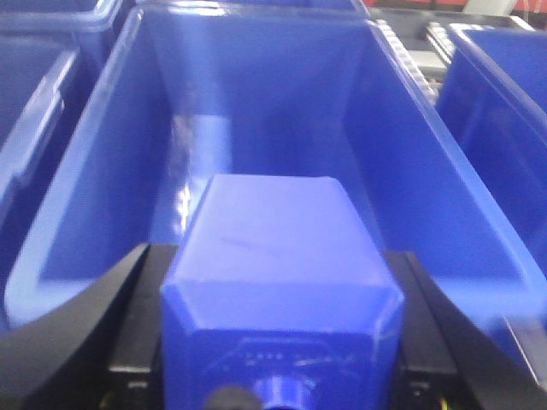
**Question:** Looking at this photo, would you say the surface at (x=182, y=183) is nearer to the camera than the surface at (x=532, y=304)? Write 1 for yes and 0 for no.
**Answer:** 0

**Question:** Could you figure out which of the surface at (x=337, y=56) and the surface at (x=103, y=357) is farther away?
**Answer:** surface at (x=337, y=56)

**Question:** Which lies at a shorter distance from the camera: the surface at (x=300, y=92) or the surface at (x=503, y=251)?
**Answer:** surface at (x=503, y=251)

